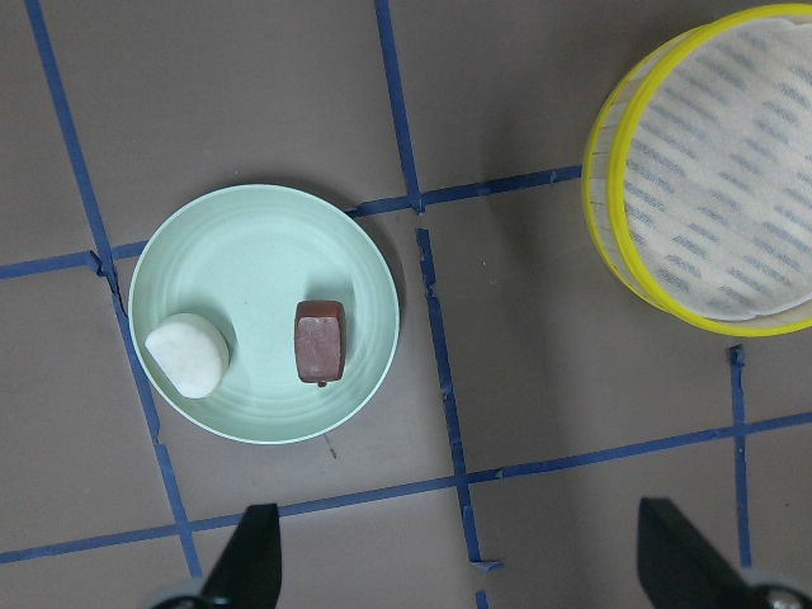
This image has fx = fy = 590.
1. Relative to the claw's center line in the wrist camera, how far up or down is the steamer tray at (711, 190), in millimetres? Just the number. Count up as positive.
+110
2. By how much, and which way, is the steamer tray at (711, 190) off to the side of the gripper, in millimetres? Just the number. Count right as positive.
+200
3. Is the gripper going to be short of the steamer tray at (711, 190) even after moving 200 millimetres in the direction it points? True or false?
True.
